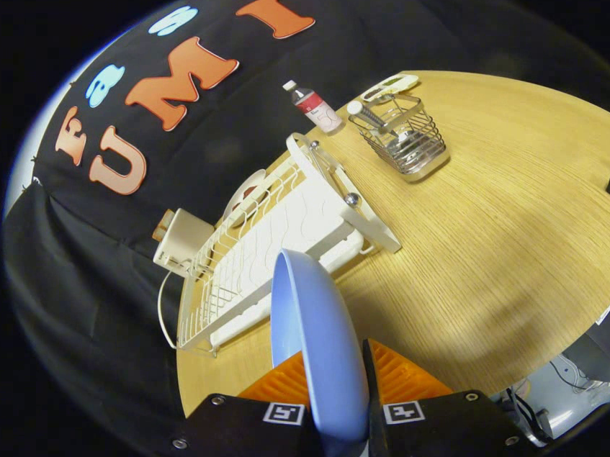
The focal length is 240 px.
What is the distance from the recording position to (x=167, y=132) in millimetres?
658

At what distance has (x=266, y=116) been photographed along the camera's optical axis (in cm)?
69.5

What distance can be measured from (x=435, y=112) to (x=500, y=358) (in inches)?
16.61

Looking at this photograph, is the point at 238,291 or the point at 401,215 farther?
the point at 238,291

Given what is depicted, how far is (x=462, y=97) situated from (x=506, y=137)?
0.17 metres

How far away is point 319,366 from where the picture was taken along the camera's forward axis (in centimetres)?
7.8

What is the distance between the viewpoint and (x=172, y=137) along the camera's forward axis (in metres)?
0.68

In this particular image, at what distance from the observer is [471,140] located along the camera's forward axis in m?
0.23

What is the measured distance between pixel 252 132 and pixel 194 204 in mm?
391

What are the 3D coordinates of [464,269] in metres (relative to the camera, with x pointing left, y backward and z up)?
(-0.138, -0.169, -0.039)

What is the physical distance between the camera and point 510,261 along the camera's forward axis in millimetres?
138

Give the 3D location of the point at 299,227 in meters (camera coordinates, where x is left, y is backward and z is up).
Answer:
(0.008, -0.378, 0.003)

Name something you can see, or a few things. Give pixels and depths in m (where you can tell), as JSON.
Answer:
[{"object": "spoon", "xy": [371, 115]}, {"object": "white wire dish rack", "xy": [278, 238]}, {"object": "beige box", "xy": [183, 240], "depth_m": 0.576}, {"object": "wooden table", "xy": [508, 252], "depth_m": 0.144}, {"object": "red label", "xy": [313, 103], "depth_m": 0.457}, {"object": "wire basket", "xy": [405, 139]}]

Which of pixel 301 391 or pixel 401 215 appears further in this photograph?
pixel 401 215

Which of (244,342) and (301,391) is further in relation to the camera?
(244,342)

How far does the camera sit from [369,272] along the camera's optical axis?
24.1 centimetres

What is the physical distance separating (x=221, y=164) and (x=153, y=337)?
845 mm

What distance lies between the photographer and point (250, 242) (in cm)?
47.1
